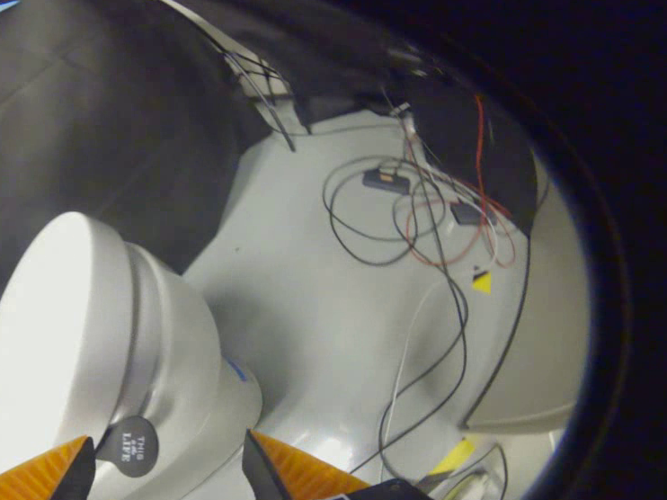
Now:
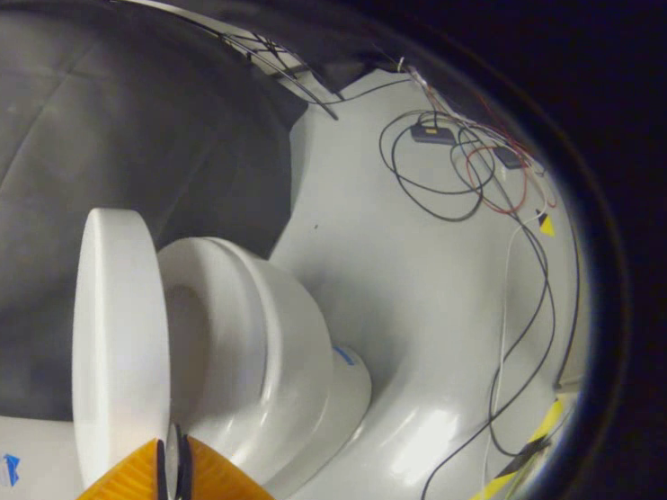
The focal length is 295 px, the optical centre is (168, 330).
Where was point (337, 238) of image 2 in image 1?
[253, 263]
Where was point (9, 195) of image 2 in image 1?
out of view
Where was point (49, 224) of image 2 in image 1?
out of view
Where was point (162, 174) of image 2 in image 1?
[103, 173]
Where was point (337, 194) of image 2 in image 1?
[266, 223]
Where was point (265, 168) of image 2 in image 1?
[204, 186]
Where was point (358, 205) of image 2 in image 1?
[283, 236]
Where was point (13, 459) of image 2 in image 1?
out of view
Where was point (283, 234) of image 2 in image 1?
[203, 252]
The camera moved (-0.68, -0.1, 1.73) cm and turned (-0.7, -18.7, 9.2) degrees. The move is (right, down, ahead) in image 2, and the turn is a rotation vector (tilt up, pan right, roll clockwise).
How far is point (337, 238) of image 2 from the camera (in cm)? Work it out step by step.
In image 1: (253, 263)
Lens distortion: too large to triangulate
Estimated depth ≈ 57.8 cm
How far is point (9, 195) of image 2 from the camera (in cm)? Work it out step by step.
In image 1: out of view, so can't triangulate
Estimated depth ≈ 50.6 cm
